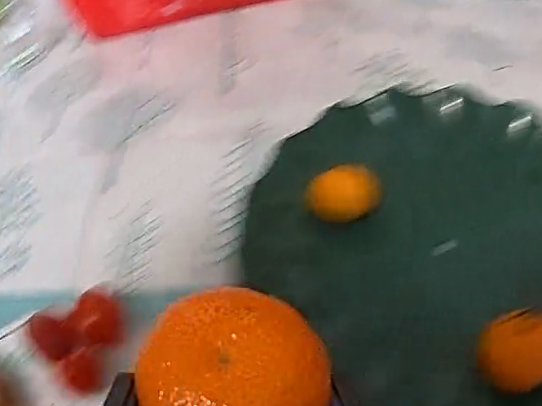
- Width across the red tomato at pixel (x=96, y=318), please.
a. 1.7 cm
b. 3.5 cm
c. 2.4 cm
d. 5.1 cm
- b
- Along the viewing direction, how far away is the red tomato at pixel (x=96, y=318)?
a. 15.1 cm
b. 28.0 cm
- b
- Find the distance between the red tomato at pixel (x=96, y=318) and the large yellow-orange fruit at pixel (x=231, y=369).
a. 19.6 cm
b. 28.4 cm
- a
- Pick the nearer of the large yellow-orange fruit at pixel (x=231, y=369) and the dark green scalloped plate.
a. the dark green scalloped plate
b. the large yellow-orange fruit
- b
